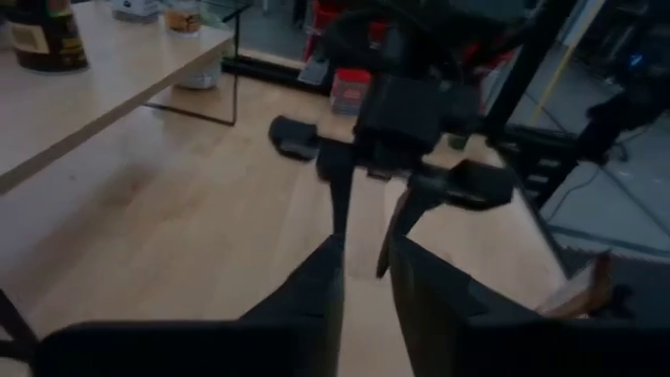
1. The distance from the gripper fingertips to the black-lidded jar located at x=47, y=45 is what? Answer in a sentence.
Measured at the fingertips, my distance to the black-lidded jar located at x=47, y=45 is 32.2 centimeters.
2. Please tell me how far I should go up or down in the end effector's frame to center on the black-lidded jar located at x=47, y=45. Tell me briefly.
Shift 7.4 centimeters up.
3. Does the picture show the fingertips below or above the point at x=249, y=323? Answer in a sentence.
The fingertips appear above the point at x=249, y=323 in the picture.
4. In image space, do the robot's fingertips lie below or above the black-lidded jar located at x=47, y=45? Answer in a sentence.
In the photo, the robot's fingertips are below the black-lidded jar located at x=47, y=45.
